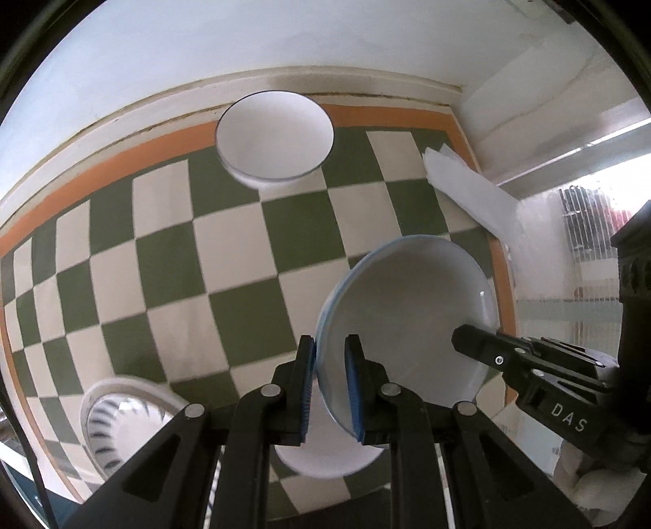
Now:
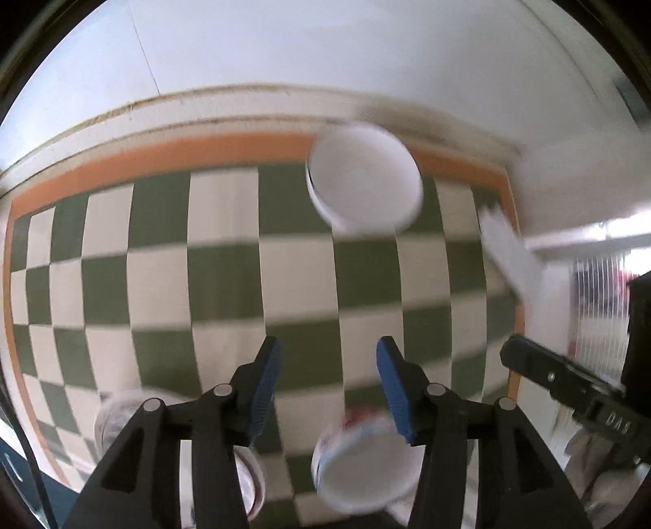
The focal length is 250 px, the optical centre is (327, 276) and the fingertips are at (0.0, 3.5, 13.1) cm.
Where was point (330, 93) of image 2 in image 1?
[240, 75]
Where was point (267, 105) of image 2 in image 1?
[189, 101]
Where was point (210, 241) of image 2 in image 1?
[153, 232]
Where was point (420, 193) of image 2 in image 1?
[332, 139]
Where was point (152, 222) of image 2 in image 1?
[106, 228]
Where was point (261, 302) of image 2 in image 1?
[201, 276]
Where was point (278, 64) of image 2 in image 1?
[186, 64]
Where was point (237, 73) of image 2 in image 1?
[155, 82]
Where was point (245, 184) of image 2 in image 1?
[177, 175]
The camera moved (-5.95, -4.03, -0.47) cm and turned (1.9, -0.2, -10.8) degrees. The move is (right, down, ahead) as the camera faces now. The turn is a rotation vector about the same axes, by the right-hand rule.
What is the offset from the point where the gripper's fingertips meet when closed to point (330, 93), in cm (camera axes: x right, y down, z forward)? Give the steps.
In image 1: (240, 75)
Lens distortion: too large to triangulate
Depth by eye ≈ 23.0 cm
Right of the camera ≈ 0.3 cm
Down from the camera ≈ -20.9 cm
From the fingertips = (right, down, depth) − fingertips = (0.3, -20.9, 23.0) − (0.0, 3.5, 13.1) = (0.3, -24.4, 9.9) cm
Between the fingers? no
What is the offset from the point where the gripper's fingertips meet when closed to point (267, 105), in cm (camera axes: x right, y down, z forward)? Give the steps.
In image 1: (189, 101)
Lens distortion: too large to triangulate
Depth by eye ≈ 23.2 cm
Right of the camera ≈ -6.9 cm
Down from the camera ≈ -19.6 cm
From the fingertips = (right, down, depth) − fingertips = (-6.9, -19.6, 23.2) − (0.0, 3.5, 13.1) = (-6.9, -23.1, 10.1) cm
Between the fingers? no
